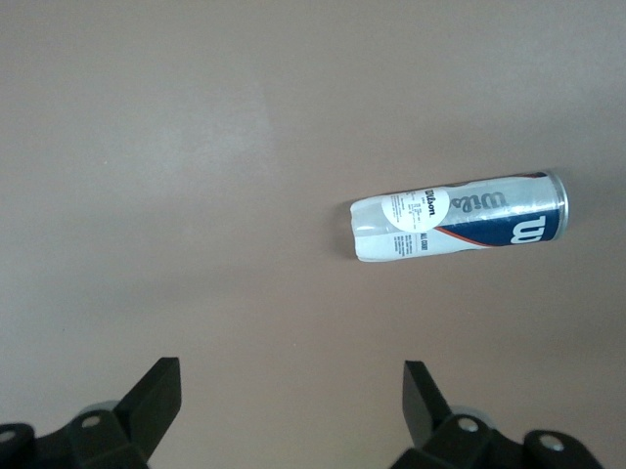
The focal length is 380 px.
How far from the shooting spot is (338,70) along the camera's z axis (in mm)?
430

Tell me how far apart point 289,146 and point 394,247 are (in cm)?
17.7

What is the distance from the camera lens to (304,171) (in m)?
0.46

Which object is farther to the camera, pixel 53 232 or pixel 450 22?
pixel 53 232

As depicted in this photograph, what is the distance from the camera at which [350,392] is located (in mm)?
538

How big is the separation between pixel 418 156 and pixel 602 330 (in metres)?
0.32

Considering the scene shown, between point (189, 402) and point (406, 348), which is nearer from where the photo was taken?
point (406, 348)

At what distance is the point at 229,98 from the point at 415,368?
404 millimetres

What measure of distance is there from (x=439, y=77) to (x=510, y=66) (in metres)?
0.07

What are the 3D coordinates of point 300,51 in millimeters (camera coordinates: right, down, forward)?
(-17, -213, 429)

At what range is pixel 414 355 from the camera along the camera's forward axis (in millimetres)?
511

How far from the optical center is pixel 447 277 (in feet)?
1.57

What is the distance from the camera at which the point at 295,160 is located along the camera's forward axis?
0.46 m

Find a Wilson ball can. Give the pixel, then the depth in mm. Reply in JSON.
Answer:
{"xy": [460, 218], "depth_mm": 387}

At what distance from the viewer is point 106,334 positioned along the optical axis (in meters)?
0.56

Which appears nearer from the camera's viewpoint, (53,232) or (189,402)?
(53,232)

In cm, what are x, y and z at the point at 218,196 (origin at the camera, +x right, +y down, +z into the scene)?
(-12.5, -5.4, 48.5)

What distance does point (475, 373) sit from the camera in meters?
0.51
